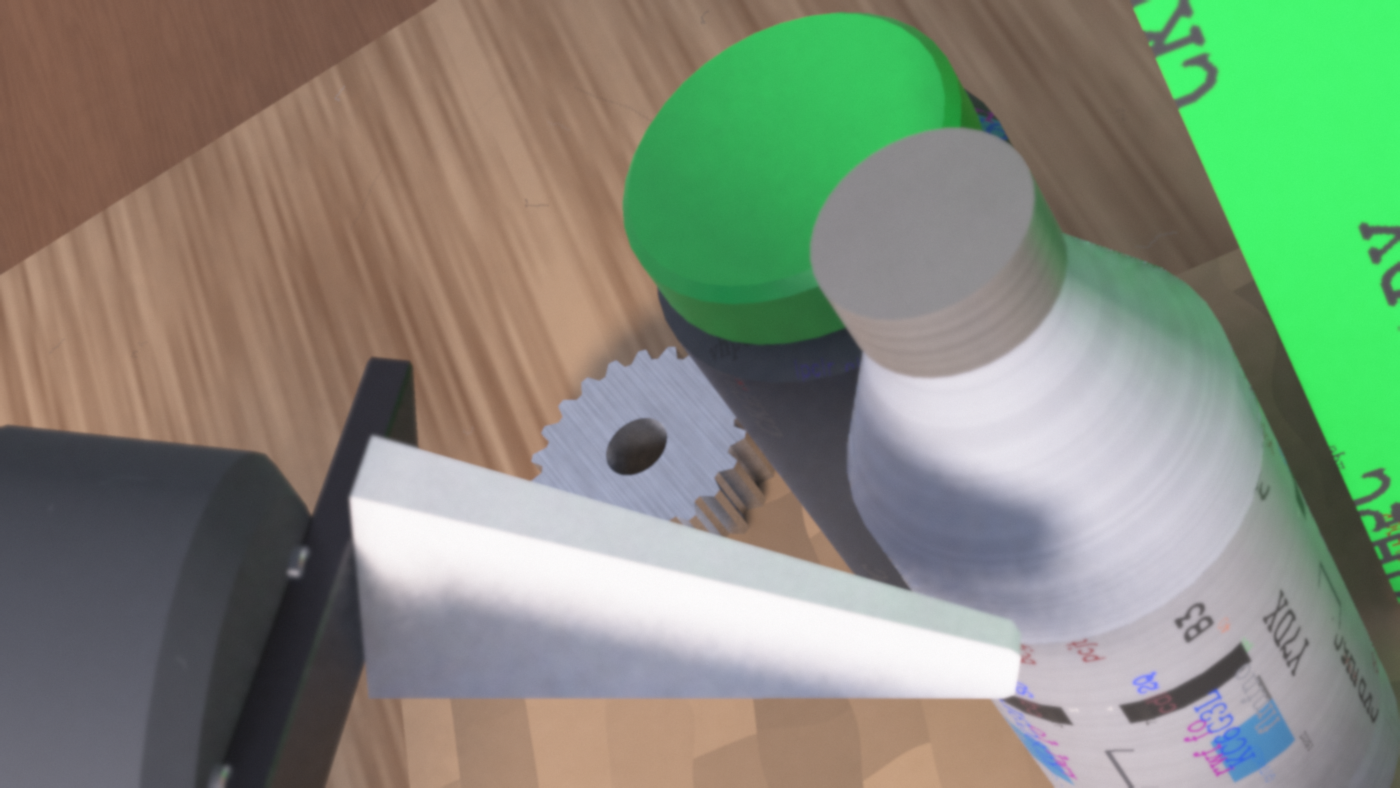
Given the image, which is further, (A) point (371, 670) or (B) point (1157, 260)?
(B) point (1157, 260)

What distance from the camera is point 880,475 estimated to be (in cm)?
34.2

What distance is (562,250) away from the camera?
56.2cm

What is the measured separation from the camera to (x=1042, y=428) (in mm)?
324

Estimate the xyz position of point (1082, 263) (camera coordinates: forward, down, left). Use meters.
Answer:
(0.329, -0.017, -0.050)

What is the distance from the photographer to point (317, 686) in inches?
11.39

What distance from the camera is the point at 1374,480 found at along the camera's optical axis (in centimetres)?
39.3

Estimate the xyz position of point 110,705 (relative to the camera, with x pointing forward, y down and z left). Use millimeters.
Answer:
(261, 32, 61)

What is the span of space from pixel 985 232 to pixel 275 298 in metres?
0.313

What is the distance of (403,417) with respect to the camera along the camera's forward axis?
0.322 m

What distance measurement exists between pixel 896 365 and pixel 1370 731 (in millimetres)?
123

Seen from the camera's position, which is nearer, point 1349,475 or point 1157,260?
point 1349,475

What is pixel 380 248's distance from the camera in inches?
23.16

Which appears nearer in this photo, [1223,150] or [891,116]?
[1223,150]

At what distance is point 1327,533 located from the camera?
1.437 feet

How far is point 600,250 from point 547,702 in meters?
0.113

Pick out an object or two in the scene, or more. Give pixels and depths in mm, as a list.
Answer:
- gear (663, 433): 505 mm

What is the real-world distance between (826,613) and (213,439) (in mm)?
305
